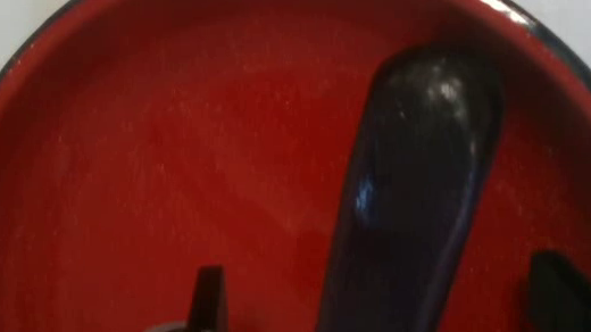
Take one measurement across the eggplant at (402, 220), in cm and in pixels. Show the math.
Actual span: about 3.6 cm
Edges: (341, 203), (466, 239)
Apparent span = sqrt((466 - 341)^2 + (239 - 203)^2) = 130 px
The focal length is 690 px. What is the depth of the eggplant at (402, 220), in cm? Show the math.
Distance from the camera = focal length * actual span / apparent span = 690 * 3.6 / 130 = 19.1 cm
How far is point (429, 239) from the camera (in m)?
0.192
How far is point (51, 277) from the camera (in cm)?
26.1
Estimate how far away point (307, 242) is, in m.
0.237
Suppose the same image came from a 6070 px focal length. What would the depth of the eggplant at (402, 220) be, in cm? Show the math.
Distance from the camera = focal length * actual span / apparent span = 6070 * 3.6 / 130 = 168.1 cm
